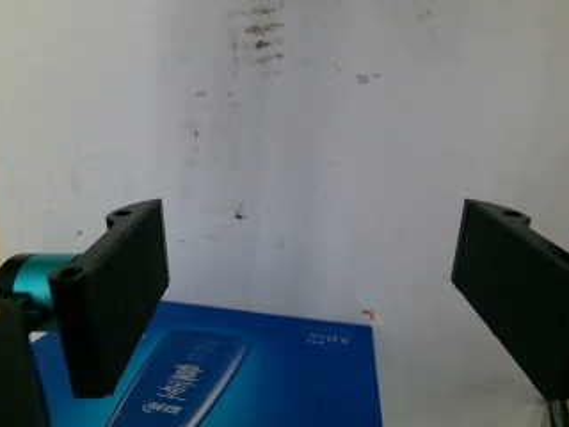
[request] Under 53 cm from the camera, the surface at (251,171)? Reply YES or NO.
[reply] YES
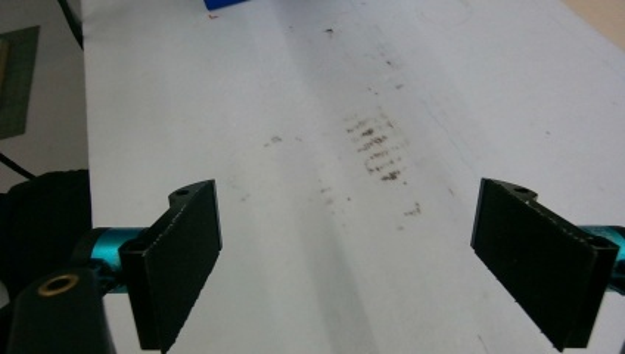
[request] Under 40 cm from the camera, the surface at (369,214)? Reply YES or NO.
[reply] YES
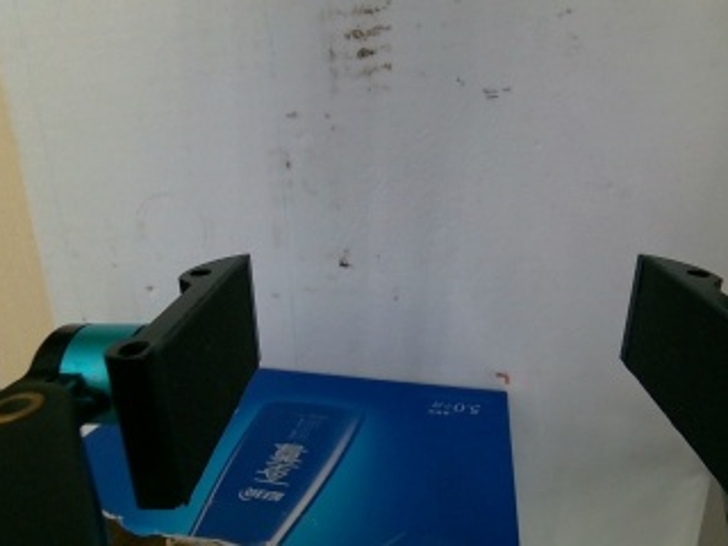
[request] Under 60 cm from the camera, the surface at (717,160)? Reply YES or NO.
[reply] YES
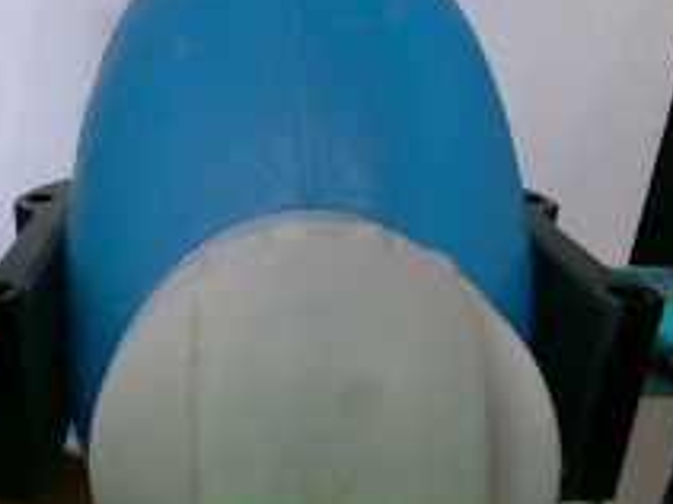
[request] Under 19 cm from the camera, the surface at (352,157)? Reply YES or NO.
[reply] YES
